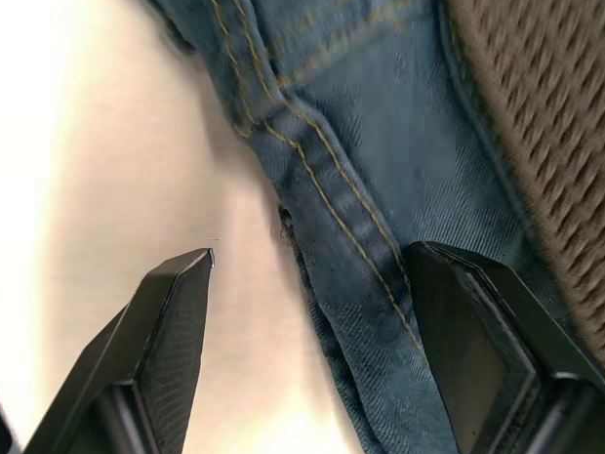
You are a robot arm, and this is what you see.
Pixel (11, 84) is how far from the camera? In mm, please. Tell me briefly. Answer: It's 118 mm away.
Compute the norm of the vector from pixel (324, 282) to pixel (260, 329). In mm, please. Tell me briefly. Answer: My estimate is 30 mm.
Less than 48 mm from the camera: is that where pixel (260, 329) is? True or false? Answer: False.
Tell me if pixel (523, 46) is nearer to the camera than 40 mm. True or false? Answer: False.
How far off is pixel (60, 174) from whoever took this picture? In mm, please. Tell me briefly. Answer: 119 mm.
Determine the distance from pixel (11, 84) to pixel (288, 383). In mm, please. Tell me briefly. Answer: Around 128 mm, point to point.
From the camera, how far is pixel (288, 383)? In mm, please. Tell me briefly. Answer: 118 mm.
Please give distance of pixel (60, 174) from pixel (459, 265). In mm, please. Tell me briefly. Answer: Estimated: 118 mm.
